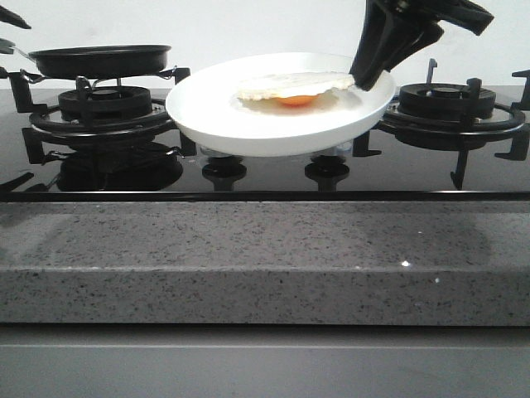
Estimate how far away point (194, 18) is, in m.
0.743
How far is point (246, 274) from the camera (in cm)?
23.3
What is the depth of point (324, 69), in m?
0.396
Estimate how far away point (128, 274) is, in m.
0.233
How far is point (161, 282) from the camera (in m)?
0.235
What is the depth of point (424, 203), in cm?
30.7
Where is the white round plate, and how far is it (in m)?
(203, 98), 0.378 m
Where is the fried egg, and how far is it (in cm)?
(291, 89), 30.3 cm
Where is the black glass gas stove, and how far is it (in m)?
(93, 140), 0.449 m
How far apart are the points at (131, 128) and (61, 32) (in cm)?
43.5
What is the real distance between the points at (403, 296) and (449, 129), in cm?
27.4
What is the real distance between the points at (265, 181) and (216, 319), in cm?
62.6
